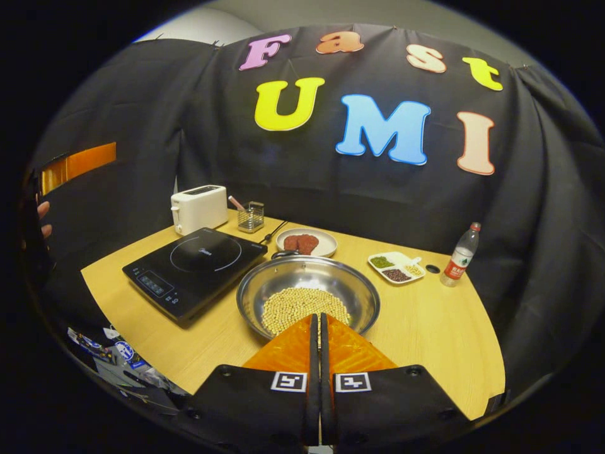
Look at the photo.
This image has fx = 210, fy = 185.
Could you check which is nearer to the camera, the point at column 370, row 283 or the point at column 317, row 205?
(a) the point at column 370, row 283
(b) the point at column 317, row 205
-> a
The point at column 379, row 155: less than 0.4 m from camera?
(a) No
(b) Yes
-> a
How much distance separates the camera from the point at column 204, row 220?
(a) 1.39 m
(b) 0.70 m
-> b
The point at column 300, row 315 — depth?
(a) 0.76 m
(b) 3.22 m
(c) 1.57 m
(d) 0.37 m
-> d
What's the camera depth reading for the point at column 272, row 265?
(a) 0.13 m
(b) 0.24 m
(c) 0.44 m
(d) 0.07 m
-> c
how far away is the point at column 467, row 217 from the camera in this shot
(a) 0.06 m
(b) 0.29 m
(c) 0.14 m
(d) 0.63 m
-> d
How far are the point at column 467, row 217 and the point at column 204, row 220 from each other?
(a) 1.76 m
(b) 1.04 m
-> b
